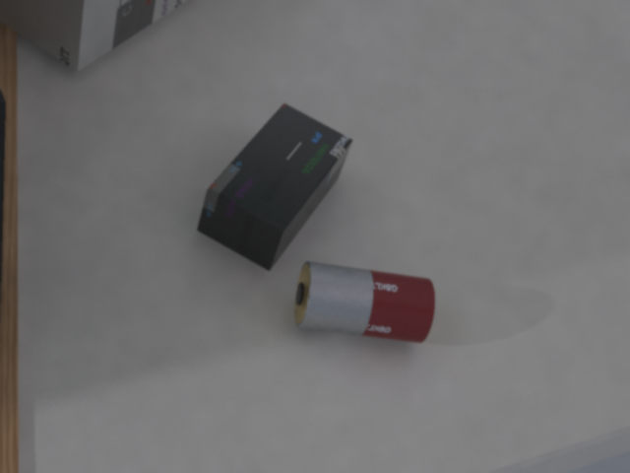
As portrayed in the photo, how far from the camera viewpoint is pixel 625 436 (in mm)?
391

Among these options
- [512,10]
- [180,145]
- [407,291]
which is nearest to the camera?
[407,291]

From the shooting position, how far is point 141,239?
387 millimetres

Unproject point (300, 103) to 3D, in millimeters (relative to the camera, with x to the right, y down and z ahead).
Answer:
(-7, -64, 466)

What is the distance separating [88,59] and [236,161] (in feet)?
0.323

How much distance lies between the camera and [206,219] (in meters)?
0.389

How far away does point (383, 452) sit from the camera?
0.351m

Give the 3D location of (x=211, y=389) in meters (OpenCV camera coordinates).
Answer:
(-0.038, 0.055, 0.350)

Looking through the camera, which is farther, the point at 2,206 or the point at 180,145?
the point at 180,145

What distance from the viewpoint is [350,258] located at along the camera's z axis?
40.9 centimetres

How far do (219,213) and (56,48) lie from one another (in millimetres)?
120

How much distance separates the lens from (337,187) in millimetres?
435

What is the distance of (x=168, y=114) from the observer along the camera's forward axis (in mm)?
438

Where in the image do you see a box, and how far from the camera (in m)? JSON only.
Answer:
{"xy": [274, 186], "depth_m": 0.387}

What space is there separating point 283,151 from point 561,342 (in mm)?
142

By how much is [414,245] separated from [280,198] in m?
0.072

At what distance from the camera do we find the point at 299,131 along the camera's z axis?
0.413 m

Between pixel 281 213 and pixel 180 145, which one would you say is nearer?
pixel 281 213
